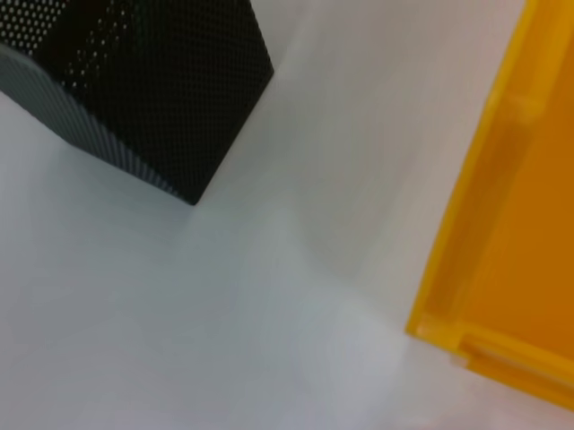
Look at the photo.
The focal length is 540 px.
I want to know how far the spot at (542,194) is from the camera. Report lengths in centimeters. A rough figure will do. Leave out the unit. 20
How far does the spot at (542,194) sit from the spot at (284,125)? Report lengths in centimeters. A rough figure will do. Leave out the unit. 11
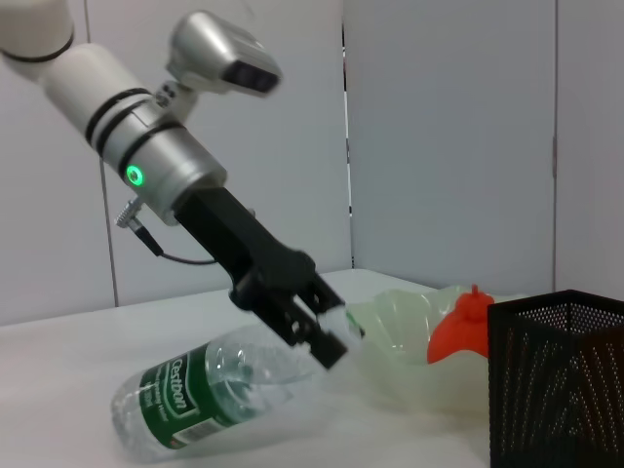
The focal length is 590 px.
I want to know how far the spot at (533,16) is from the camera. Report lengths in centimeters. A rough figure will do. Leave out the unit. 71
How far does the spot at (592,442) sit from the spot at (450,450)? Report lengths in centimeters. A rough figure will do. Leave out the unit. 11
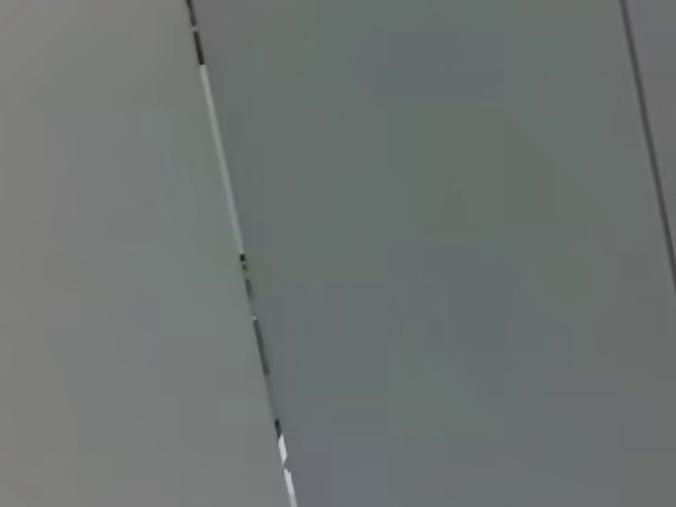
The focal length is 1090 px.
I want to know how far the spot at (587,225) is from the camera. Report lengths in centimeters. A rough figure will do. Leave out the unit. 57
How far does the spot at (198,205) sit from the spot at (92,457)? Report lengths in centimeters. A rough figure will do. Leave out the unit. 20
